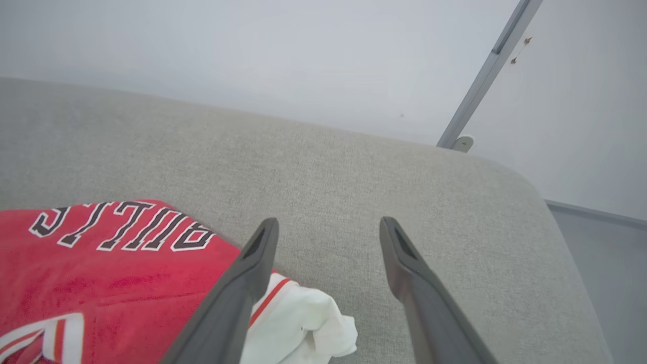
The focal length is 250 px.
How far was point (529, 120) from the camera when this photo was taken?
59.1 centimetres

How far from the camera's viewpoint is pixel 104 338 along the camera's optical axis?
0.498 ft

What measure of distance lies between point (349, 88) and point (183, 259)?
42.6 centimetres

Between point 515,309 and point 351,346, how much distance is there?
182mm

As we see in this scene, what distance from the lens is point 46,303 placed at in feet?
0.521

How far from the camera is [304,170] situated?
0.330 meters

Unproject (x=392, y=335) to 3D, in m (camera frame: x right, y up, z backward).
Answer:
(0.062, -0.137, -0.223)

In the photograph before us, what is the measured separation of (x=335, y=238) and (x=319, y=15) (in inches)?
14.28

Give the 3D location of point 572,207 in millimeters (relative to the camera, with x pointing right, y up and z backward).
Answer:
(830, -85, -811)

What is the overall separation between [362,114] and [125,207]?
0.449 m

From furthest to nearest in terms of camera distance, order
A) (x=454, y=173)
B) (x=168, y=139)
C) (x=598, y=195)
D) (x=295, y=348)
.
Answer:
1. (x=598, y=195)
2. (x=454, y=173)
3. (x=168, y=139)
4. (x=295, y=348)

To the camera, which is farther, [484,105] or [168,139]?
[484,105]

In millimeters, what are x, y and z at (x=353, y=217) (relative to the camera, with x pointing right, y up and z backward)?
(36, -41, -292)

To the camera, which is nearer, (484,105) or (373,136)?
(373,136)

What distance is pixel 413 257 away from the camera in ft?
0.277

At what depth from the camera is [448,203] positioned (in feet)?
1.095

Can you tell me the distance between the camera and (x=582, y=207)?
80.6 centimetres

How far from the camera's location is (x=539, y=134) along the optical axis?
618 millimetres

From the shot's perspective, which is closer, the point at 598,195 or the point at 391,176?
the point at 391,176

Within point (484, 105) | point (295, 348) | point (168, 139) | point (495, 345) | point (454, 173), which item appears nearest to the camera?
point (295, 348)

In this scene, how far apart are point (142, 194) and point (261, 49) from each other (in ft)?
1.083

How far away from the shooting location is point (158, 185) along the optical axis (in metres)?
0.283

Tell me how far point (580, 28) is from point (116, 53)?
0.885 meters
